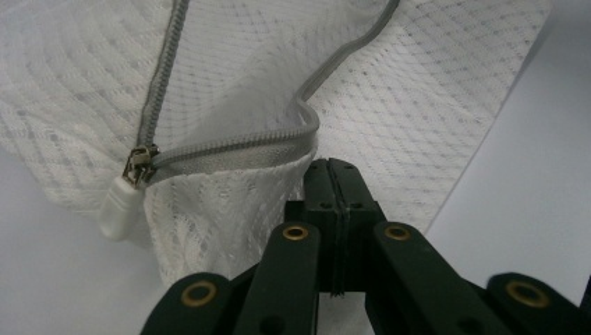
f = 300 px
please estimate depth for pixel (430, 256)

6.1 centimetres

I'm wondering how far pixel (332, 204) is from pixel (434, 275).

3.0 centimetres

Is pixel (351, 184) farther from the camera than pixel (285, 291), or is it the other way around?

pixel (351, 184)

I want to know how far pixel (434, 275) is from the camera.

5.6 centimetres

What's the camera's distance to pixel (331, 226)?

7.6 centimetres

